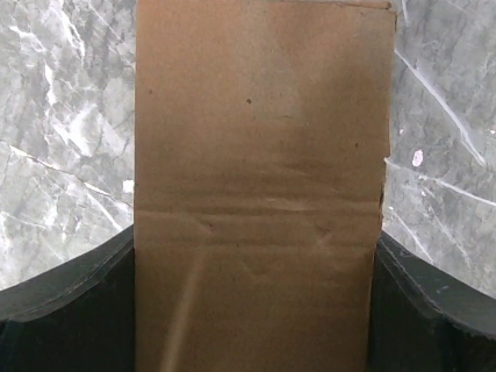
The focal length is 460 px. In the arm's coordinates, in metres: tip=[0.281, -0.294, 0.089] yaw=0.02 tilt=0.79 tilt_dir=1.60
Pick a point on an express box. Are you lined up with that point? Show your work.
Express box: at (263, 158)
Spot straight below the gripper: (260, 226)
Offset right in the picture ≈ 0.003 m
Offset up in the picture ≈ 0.025 m
Picture right, in the arm's axes = (cos(yaw), sin(yaw)) = (cos(0.02), sin(0.02)) = (1.000, 0.020)
Picture up, in the arm's axes = (-sin(yaw), cos(yaw)) = (-0.020, 1.000)
Move = offset right × picture right + offset up × picture up = 0.003 × (1.000, 0.020) + 0.025 × (-0.020, 1.000) = (0.003, 0.025) m
Target = tip + move = (0.281, -0.294) + (0.003, 0.025) = (0.284, -0.269) m
Distance to move = √(0.003² + 0.025²) = 0.025 m
Lined up (within 0.02 m)? 0.025 ≥ 0.02, so no
